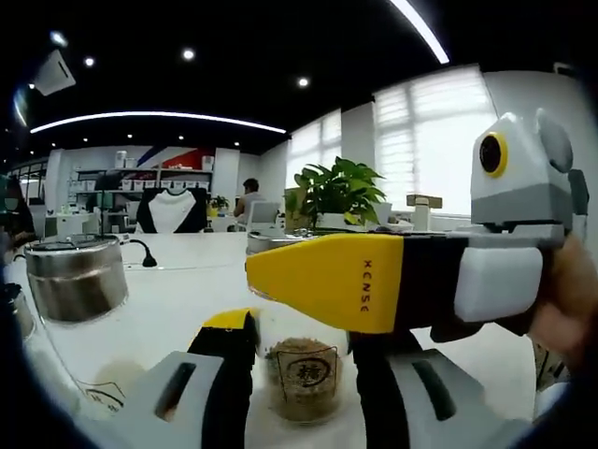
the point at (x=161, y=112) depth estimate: 232 cm.
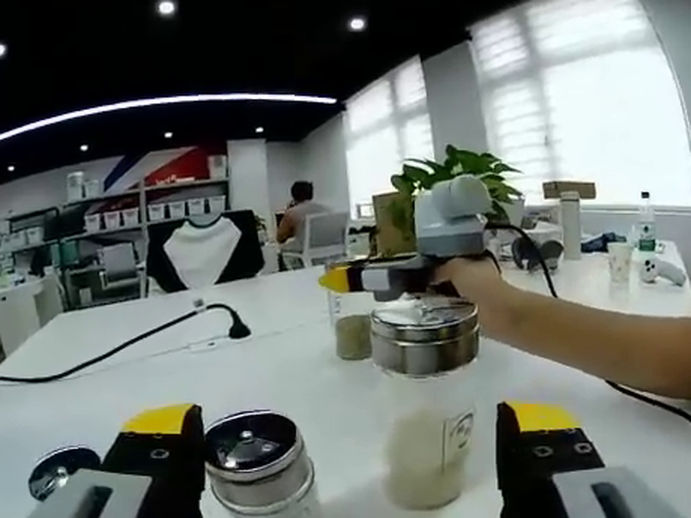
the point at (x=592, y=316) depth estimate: 19 cm.
